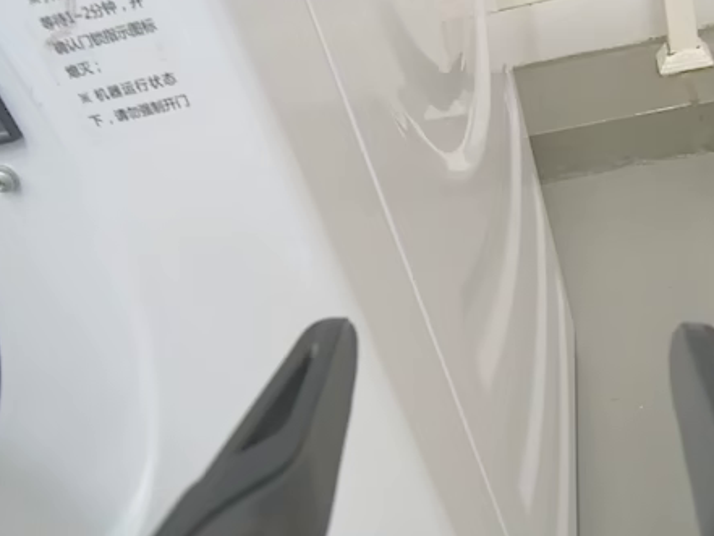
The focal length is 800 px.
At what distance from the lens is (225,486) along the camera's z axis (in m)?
0.08

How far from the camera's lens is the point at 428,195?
327 millimetres

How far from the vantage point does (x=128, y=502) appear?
12.72 inches

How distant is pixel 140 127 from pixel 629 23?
90.4 centimetres

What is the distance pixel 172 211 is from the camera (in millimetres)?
231

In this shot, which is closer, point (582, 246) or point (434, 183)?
point (434, 183)

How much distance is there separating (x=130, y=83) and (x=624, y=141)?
831mm

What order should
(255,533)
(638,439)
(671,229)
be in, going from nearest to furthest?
(255,533) → (638,439) → (671,229)

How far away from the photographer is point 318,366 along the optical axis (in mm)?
96

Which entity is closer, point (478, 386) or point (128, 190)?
point (128, 190)

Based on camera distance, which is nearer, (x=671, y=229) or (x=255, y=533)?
(x=255, y=533)

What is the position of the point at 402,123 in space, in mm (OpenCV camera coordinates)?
(18, -56, 306)

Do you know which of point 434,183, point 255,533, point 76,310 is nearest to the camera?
point 255,533

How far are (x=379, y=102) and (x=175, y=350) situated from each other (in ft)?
0.36

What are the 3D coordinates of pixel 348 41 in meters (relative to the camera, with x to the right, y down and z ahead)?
(-0.003, -0.075, 0.262)

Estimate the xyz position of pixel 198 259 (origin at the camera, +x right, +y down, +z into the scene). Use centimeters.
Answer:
(-4.5, -0.3, 23.9)

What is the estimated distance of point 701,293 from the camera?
0.74m

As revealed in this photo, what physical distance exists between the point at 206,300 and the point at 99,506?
13.6cm

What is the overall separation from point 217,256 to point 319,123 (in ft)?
0.16

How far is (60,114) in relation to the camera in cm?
22.0

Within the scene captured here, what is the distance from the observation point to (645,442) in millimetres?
619

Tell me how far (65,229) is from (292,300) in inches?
3.12

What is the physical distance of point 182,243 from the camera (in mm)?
237
